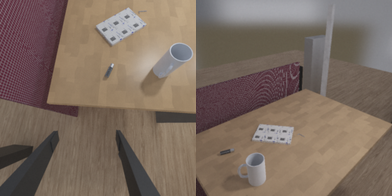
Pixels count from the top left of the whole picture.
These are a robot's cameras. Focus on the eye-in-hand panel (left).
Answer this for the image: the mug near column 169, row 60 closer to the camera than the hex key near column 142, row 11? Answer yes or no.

Yes.

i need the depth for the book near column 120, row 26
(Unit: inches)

Approx. 18.9 inches.

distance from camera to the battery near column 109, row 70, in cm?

Approx. 41.3 centimeters.

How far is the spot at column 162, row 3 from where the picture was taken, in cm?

Approx. 52.3 centimeters.

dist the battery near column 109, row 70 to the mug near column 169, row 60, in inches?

Approx. 8.3 inches.

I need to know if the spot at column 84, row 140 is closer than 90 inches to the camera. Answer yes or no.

Yes.

